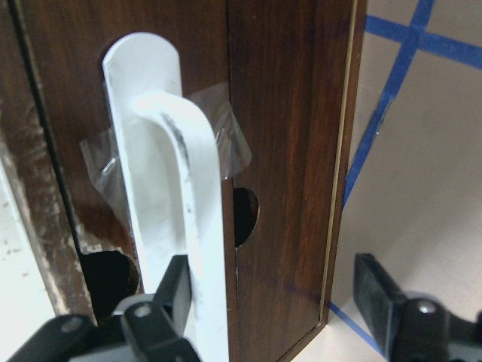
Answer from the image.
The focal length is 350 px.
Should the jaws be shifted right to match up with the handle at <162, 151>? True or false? False
